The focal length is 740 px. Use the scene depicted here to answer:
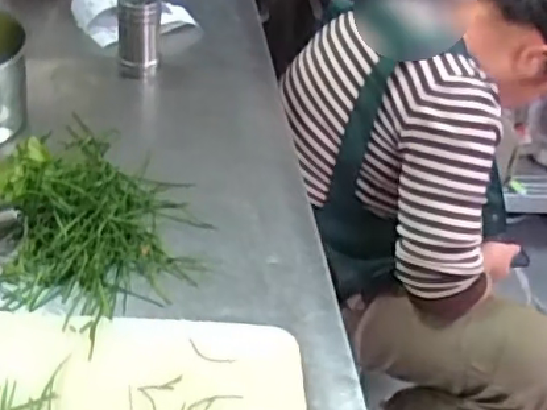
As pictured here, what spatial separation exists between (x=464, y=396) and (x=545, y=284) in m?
0.77

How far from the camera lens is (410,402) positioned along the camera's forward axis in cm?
115.9

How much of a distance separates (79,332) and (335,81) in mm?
682

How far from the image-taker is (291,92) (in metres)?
1.11

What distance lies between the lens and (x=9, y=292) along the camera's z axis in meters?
0.56

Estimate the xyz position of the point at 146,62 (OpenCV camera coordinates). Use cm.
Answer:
(-14.5, -16.3, 82.4)

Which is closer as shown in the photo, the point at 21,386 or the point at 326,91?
the point at 21,386

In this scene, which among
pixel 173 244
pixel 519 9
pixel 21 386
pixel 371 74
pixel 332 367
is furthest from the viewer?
pixel 519 9

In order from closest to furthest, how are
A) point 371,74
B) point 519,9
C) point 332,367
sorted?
point 332,367 < point 371,74 < point 519,9

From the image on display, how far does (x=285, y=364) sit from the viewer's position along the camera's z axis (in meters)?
0.52

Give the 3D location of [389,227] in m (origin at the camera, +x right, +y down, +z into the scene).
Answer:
(0.164, 0.030, 1.102)

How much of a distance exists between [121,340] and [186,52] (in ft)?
1.50

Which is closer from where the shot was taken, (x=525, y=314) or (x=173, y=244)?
(x=173, y=244)

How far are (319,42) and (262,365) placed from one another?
0.74 metres

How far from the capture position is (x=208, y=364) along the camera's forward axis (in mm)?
507

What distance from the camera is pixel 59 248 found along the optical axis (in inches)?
22.99

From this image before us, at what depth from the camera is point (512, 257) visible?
1.28 meters

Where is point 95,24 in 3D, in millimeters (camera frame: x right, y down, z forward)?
(-229, -232, 914)

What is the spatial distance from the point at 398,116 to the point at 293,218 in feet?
1.29

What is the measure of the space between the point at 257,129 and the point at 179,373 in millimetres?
330

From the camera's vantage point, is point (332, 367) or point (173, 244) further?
point (173, 244)

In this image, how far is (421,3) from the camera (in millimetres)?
1338

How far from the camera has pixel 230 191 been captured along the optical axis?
67.6 centimetres
